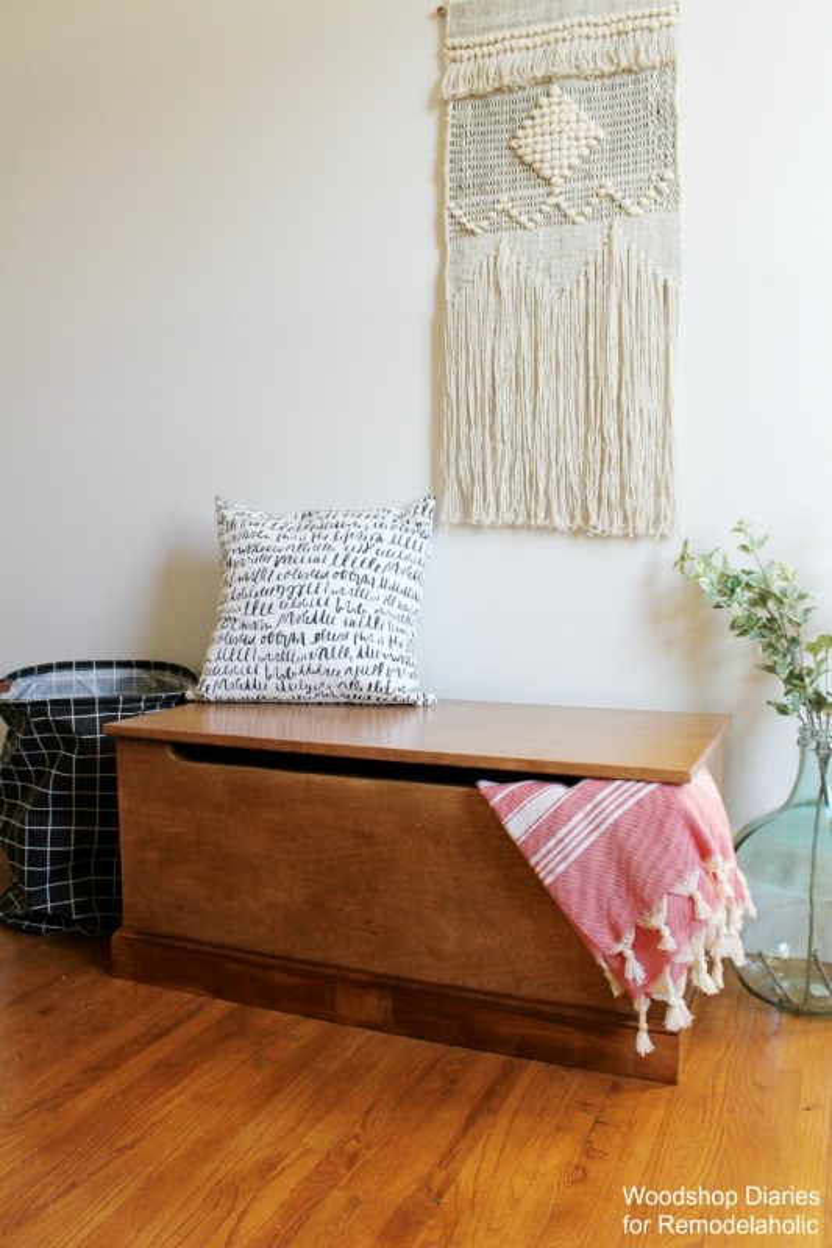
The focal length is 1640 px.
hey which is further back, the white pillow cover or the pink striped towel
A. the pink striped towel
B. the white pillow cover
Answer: B.
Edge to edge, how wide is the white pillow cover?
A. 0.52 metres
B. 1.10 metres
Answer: A.
